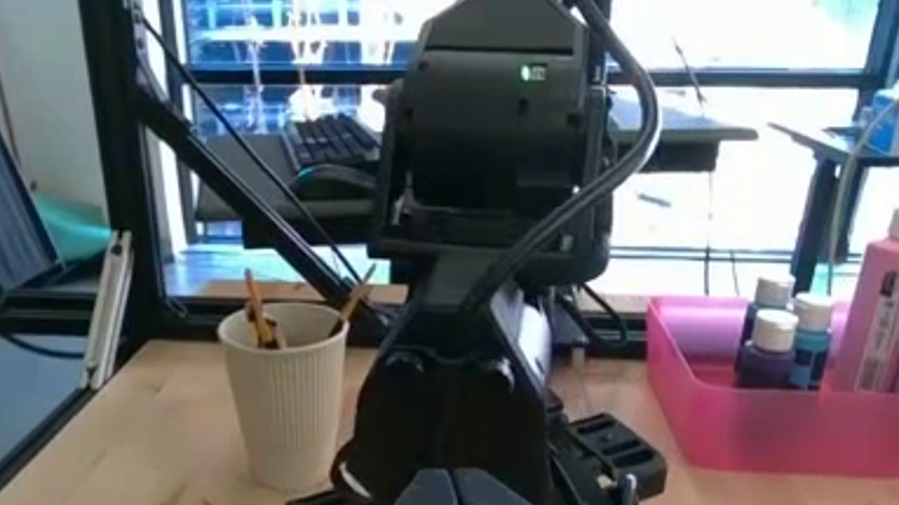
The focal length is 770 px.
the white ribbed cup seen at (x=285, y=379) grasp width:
6.9 cm.
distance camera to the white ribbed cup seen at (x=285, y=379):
46.7 cm.
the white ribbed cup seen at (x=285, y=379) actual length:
12.5 cm.
